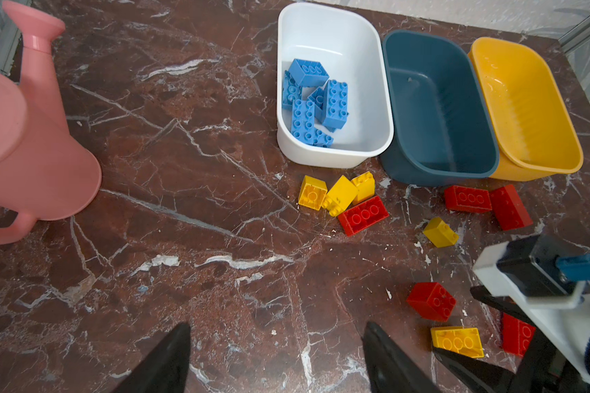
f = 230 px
How far forward along the gripper's axis does the pink watering can at (19, 143) sit relative to the gripper's fingertips? approximately 12.5 centimeters
From the gripper's perspective, how far above or below its aim is the pink watering can at (19, 143)? up 4.6 centimeters
Camera view: the pink watering can at (19, 143) left or right of the gripper? left
